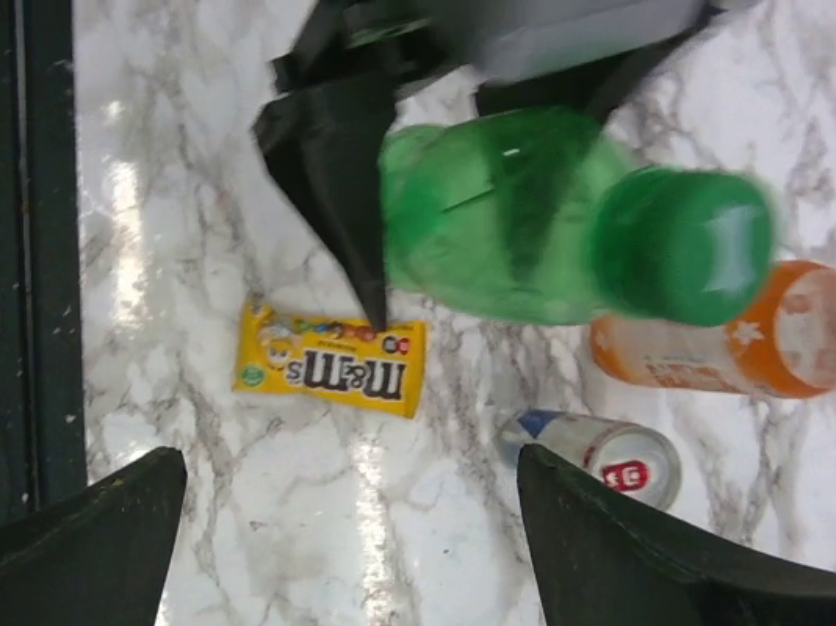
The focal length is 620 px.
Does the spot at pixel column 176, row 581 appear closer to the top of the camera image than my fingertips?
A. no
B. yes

A.

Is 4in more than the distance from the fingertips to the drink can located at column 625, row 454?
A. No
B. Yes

A.

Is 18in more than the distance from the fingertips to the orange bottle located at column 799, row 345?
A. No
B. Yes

B.

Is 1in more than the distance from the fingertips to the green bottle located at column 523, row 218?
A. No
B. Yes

A.

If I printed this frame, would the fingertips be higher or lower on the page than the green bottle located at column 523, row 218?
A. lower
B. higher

A.

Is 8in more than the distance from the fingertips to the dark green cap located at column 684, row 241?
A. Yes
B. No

A.

